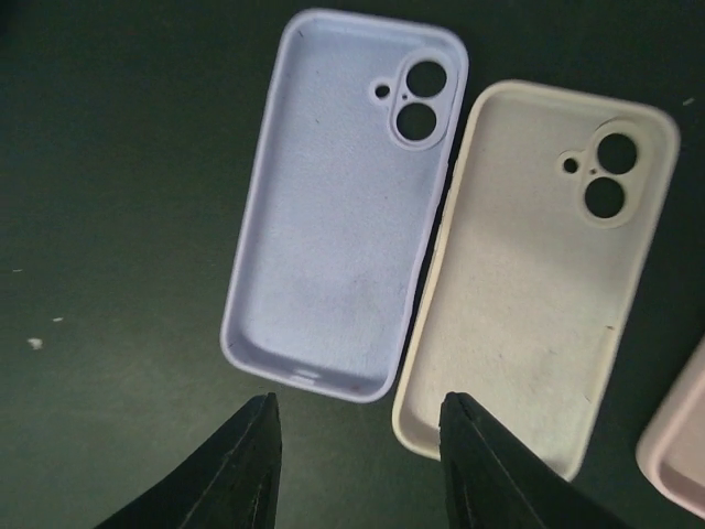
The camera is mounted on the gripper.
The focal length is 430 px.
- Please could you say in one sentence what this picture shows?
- The picture shows empty phone cases in pale colours on a dark green surface, with a gripper's two black fingers in the foreground.
- How far would I have to move to get from point 611,197 to the lilac case at 336,208 in a straight line? Measure in inches. Answer in JSON.
- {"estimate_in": 4.3}
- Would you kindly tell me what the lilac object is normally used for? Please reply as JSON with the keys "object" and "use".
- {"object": "lilac phone case", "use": "covering a phone to protect it from scratches and drops"}
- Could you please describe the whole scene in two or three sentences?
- Two phone cases, one lilac and one beige, lie open side up next to each other on a dark green surface, and part of a pink object that looks like another case shows at the right edge. Two black gripper fingers reach in from the bottom, and a few small pale specks are scattered on the surface.
- From where this photo was taken, how far away is the lilac case at 336,208? Measure in inches. Answer in JSON.
- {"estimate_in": 7.2}
- Work out how far point 446,235 is from the camera's viewpoint. Measure in inches. Answer in JSON.
- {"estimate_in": 6.8}
